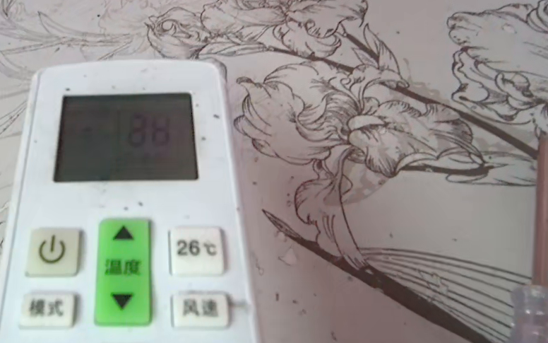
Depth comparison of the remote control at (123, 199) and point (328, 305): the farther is point (328, 305).
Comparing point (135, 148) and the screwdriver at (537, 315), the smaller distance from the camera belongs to point (135, 148).
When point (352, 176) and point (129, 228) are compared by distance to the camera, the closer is point (129, 228).
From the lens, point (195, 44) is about 0.296 metres away.
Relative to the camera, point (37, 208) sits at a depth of 0.099 metres.
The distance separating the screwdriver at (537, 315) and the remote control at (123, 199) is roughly 0.163 metres.
